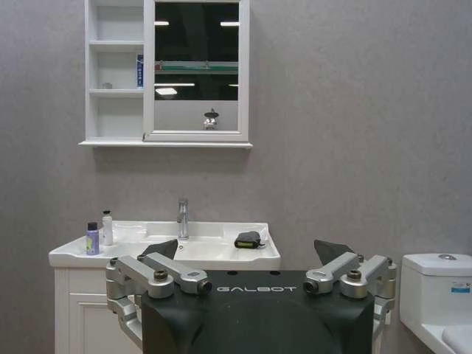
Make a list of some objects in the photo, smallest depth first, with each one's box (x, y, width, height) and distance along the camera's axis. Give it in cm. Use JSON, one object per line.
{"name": "white vanity cabinet", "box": [55, 268, 87, 86], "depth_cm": 99.4}
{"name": "purple bottle", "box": [86, 222, 14, 33], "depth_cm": 108.4}
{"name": "clear white bottle", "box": [103, 210, 11, 36], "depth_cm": 121.0}
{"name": "black pouch", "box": [235, 232, 29, 17], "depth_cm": 123.3}
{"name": "white toilet", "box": [400, 254, 72, 100], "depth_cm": 125.3}
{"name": "white sink", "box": [49, 221, 231, 49], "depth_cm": 129.4}
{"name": "white vanity cabinet", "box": [80, 0, 172, 149], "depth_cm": 131.5}
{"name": "silver faucet", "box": [176, 198, 13, 42], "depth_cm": 134.7}
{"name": "blue toothpaste box", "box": [136, 55, 8, 33], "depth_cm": 136.1}

